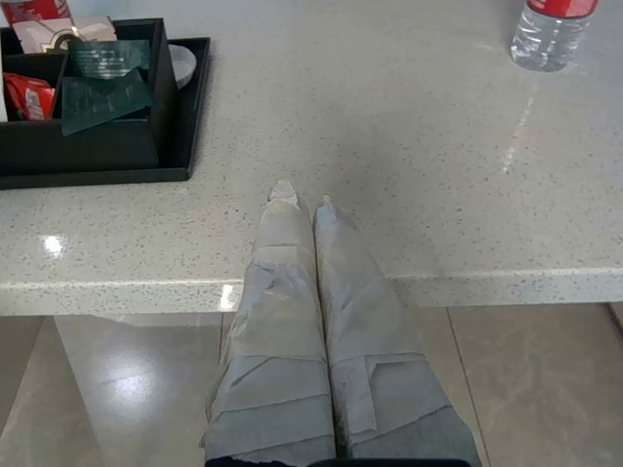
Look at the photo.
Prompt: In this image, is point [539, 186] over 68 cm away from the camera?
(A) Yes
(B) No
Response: (B)

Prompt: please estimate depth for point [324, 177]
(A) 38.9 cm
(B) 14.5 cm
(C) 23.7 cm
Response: (A)

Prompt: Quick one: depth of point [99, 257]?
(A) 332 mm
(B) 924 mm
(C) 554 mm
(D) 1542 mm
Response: (A)

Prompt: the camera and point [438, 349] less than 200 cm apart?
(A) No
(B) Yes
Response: (B)

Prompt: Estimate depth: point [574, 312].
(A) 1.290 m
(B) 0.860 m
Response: (A)

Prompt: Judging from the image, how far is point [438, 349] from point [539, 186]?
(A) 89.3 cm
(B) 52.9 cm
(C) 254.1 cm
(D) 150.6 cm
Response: (A)

